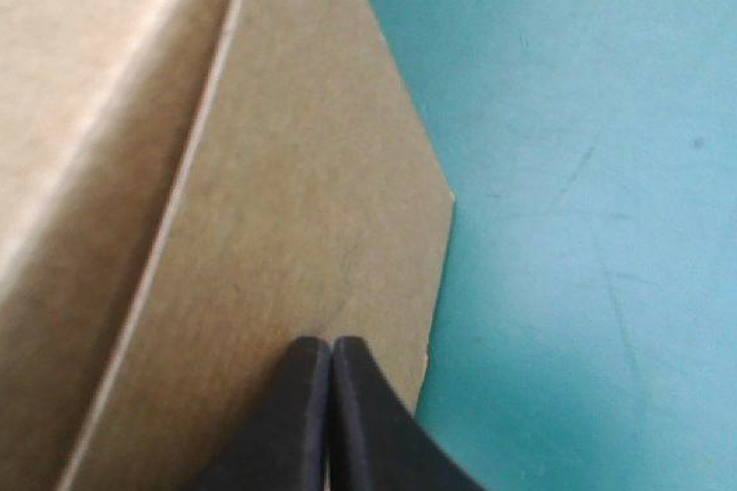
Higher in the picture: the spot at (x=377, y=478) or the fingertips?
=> the fingertips
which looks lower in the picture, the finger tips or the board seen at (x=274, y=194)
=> the finger tips
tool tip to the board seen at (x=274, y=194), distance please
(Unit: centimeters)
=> 4.1 cm
